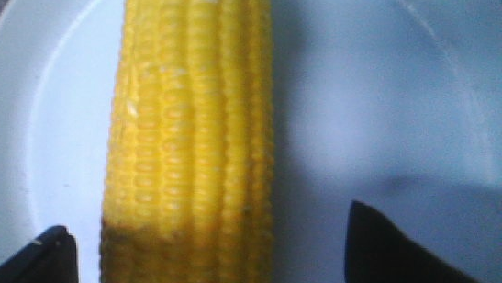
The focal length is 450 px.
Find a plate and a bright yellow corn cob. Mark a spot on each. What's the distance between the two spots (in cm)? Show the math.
Plate: at (388, 20), depth ≈ 13.7 cm
Bright yellow corn cob: at (186, 245), depth ≈ 11.0 cm
Difference in the image plane ≈ 8.5 cm
Depth difference = 13.7 - 11.0 = 2.7 cm
Total distance = sqrt(difference in the image plane^2 + depth difference^2) = sqrt(8.5^2 + 2.7^2) = 8.9 cm
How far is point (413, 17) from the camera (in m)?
0.134
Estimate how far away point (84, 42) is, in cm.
17.1
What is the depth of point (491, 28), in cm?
12.0
